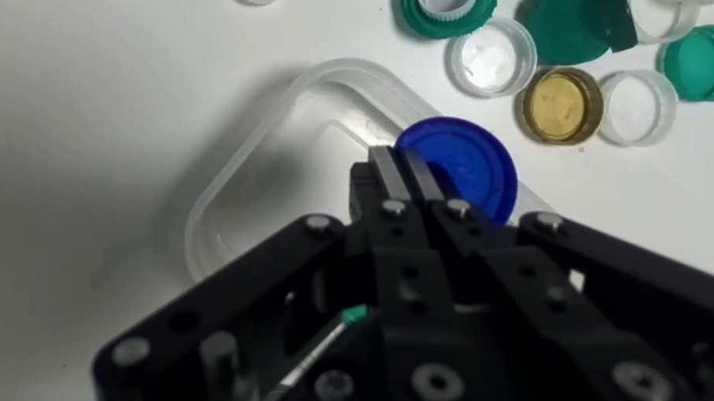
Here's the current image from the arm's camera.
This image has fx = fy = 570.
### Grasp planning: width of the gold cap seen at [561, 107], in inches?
Around 1.6 inches, I'd say.

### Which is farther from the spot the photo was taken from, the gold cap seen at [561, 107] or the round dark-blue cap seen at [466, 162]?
It's the gold cap.

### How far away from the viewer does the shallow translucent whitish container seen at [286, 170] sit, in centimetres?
Estimated at 27.4 centimetres.

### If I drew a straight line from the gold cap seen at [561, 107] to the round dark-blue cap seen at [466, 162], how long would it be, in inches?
My estimate is 5.6 inches.

